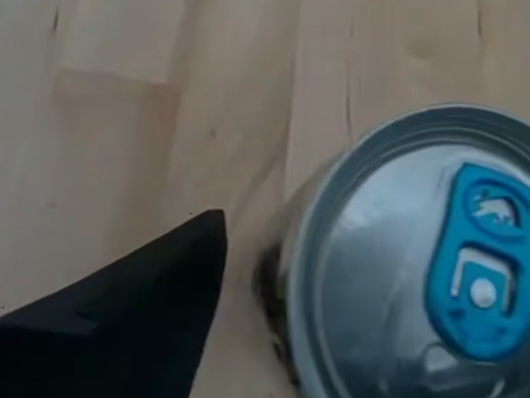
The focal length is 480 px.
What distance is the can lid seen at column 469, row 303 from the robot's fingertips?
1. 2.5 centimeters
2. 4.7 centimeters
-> 2
